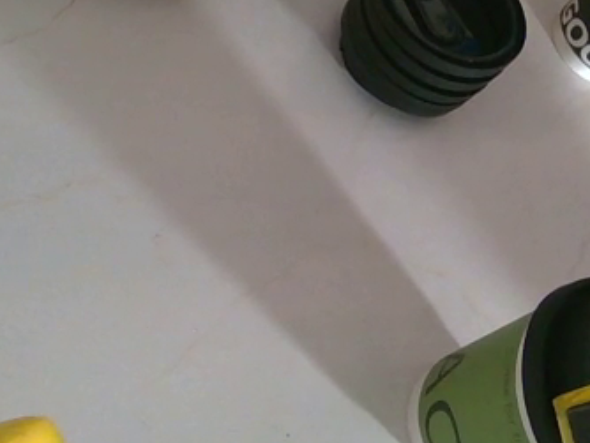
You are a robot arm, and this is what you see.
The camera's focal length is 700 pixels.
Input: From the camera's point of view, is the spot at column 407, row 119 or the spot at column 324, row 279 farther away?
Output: spot at column 407, row 119
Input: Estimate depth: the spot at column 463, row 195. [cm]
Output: 39.7
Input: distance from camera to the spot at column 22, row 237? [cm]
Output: 29.4
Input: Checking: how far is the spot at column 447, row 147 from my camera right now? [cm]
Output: 40.4
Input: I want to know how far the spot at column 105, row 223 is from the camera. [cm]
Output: 30.9
